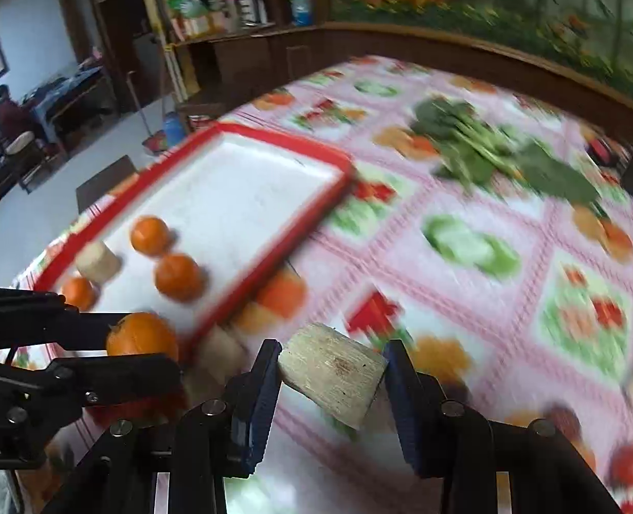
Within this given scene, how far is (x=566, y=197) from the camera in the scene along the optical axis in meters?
0.256

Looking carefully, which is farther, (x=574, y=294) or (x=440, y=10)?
(x=440, y=10)

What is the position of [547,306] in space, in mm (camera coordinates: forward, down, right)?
(188, 36, 172)

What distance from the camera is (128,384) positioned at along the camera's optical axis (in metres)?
0.094

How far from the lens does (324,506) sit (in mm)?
132

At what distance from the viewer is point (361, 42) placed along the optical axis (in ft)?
3.612

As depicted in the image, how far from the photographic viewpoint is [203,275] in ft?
0.796

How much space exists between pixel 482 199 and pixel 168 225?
30.3 centimetres

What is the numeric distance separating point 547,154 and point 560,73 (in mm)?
825

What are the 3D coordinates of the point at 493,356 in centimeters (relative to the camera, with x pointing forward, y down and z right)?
(17.4, 6.4, 11.4)

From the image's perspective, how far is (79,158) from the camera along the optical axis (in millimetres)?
2391

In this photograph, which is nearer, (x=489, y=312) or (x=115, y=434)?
(x=115, y=434)

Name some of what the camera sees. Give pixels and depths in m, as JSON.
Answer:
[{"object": "cloth", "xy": [512, 315], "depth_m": 0.189}, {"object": "pale chunk", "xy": [332, 374], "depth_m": 0.097}]

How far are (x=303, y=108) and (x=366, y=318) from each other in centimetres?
34.3

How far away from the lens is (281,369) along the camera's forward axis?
0.106 metres

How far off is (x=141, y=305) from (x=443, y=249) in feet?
0.813

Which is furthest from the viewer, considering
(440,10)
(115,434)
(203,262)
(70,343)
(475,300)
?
(440,10)

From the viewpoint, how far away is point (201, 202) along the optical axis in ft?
0.999
